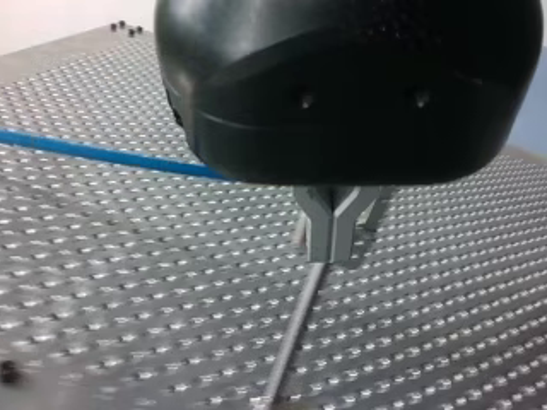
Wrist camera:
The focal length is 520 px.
i need the depth for the spot at pixel [289, 301]
Answer in m.
around 0.356 meters
how far between the post at [298, 325] and the spot at pixel [505, 226]
Answer in m.
around 0.387 meters
Please tell me the depth of the post at [298, 325] as seen from the camera. Answer in m.
around 0.248 meters
